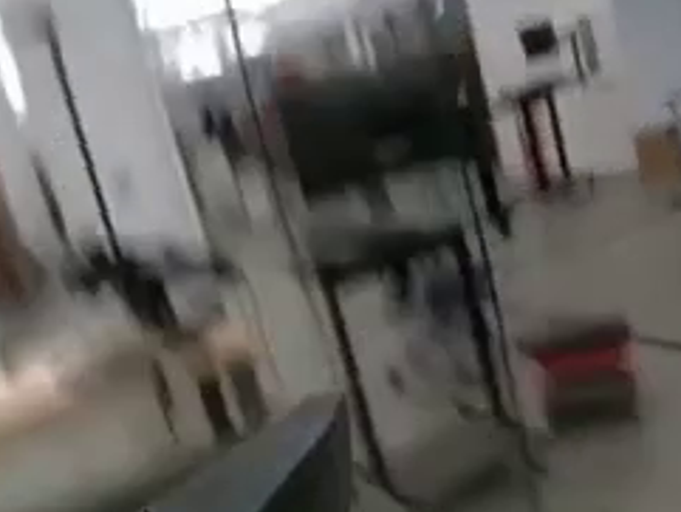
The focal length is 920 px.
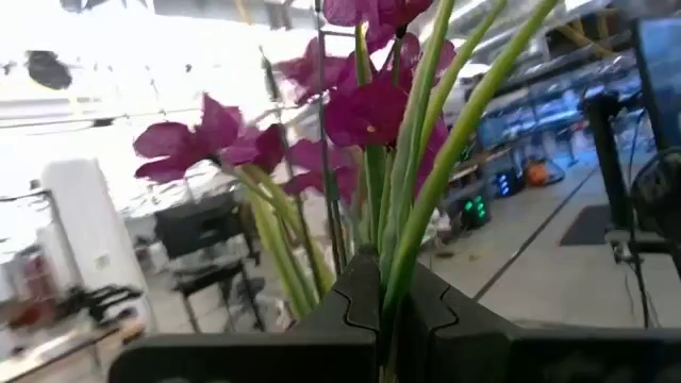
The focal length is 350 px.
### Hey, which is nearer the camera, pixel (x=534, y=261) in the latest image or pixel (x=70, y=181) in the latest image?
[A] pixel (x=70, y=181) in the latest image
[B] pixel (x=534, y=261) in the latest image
[A]

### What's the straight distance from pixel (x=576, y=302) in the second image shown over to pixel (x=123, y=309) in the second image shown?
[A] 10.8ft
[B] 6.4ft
[A]

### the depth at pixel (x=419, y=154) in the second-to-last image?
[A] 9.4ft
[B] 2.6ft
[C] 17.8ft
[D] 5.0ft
[A]

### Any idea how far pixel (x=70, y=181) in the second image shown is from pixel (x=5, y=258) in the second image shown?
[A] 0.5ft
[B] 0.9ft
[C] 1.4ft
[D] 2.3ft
[D]

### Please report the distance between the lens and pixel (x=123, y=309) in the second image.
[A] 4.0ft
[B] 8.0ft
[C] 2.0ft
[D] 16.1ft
[B]

